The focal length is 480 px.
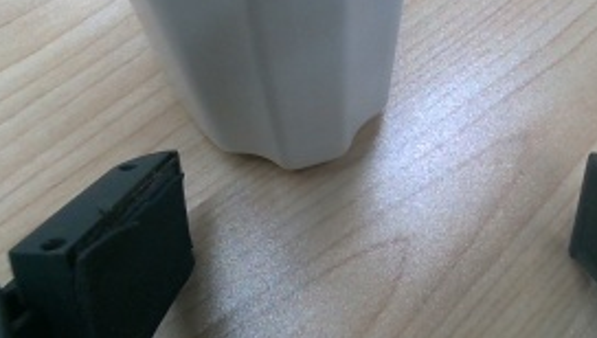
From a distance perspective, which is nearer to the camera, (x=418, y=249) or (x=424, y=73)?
(x=418, y=249)

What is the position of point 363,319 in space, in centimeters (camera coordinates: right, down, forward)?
(1.3, 3.1, 9.6)

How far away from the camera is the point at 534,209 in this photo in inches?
4.04

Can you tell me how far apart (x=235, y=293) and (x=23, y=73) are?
0.081 m

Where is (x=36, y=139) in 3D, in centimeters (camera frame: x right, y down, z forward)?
(-6.2, -0.7, 12.1)

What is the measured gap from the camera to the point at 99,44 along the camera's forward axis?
0.133 meters

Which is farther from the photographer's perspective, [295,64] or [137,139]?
[137,139]

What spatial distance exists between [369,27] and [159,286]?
0.058m

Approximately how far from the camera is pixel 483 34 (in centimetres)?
12.6

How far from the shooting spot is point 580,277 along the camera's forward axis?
0.312 feet

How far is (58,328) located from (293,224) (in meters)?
0.051

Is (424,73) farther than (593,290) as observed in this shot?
Yes

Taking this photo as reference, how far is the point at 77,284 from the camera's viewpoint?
64mm

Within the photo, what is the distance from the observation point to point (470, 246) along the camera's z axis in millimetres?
100

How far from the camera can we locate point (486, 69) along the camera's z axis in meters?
0.121

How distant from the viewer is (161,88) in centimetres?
12.5

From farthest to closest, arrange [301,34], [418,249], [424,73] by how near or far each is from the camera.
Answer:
[424,73]
[418,249]
[301,34]

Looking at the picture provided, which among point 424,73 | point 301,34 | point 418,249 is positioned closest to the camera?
point 301,34

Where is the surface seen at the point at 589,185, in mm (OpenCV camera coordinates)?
(53, 3, 81)

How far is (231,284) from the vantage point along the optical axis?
0.101 m

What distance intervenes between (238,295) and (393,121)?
0.054m

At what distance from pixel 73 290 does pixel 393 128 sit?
0.077 m

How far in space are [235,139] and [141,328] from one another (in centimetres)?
4.4
